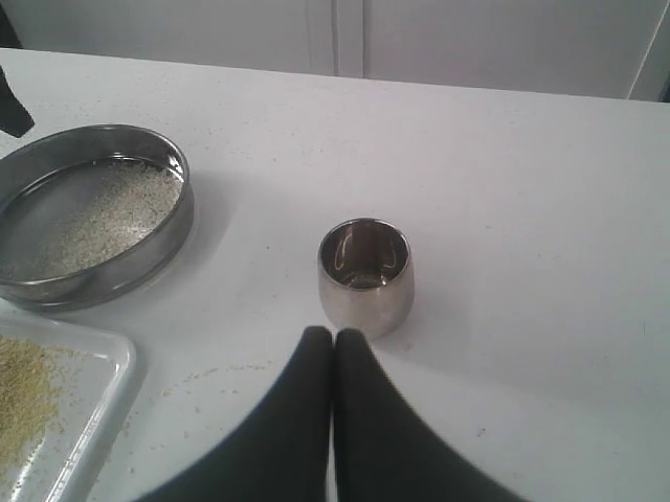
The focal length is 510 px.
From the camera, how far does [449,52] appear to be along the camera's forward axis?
3.507ft

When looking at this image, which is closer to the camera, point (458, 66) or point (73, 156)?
point (73, 156)

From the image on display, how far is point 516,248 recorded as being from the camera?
18.45 inches

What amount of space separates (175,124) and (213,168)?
10.7 cm

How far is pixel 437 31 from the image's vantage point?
1.043 m

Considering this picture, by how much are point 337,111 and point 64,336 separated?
384mm

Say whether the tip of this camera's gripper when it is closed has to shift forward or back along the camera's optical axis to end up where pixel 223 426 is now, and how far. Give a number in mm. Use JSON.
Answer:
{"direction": "forward", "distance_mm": 253}

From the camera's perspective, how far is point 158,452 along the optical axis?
0.364 m

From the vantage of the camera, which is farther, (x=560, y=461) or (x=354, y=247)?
(x=354, y=247)

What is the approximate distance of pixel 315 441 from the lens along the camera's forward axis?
7.3 cm

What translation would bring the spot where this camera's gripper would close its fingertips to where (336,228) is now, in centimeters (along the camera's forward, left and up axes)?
(27.1, -0.2, 3.2)

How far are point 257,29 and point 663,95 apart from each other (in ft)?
2.780

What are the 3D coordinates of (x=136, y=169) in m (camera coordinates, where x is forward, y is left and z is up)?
(0.570, 0.217, 0.065)

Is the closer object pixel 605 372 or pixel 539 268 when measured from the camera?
pixel 605 372

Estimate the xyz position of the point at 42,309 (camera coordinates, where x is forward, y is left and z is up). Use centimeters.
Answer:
(44.6, 25.0, -6.9)

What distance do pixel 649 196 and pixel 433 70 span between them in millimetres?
683

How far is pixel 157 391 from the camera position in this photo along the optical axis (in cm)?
39.5

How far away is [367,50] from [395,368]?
863 mm

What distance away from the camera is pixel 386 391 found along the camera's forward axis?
8.9cm

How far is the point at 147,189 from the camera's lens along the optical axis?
54.7cm

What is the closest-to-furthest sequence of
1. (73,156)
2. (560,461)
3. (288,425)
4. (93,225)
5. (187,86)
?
(288,425) < (560,461) < (93,225) < (73,156) < (187,86)

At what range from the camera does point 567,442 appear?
1.152 feet

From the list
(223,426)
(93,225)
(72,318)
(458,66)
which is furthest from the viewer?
(458,66)

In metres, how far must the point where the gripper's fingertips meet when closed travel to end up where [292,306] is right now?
0.324

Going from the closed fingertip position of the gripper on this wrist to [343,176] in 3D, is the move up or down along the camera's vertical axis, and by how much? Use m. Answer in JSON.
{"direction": "up", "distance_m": 0.088}

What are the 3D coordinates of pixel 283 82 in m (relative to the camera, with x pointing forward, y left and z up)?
(0.689, 0.068, 0.196)

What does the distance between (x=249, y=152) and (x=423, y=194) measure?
0.205 metres
